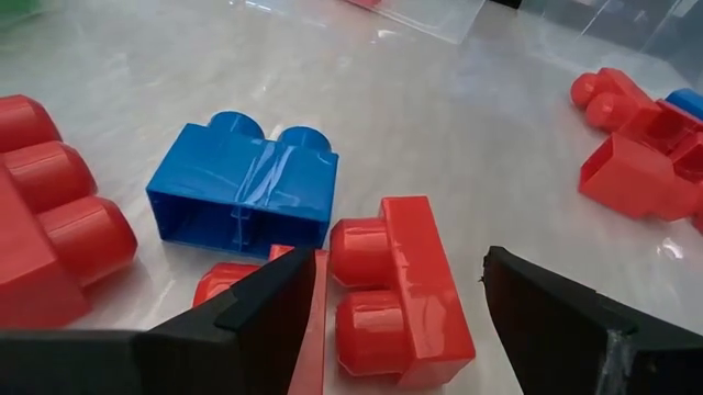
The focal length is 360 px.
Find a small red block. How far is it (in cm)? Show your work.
Position in the image: (401, 286)
Edges: (336, 314), (452, 279)
Apparent size = √((452 - 336)² + (314 - 279)²) = 121 px
Physical size ≈ 4.0 cm
Depth = focal length · physical size / apparent size = 360 · 4.0 / 121 = 11.9 cm
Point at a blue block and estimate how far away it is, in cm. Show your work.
Position in the image: (243, 180)
Edges: (157, 168), (332, 201)
Apparent size = √((332 - 157)² + (201 - 168)²) = 178 px
Physical size ≈ 6.2 cm
Depth = focal length · physical size / apparent size = 360 · 6.2 / 178 = 12.5 cm
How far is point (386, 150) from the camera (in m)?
0.20
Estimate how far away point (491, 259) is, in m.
0.10
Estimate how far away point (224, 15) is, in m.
0.26
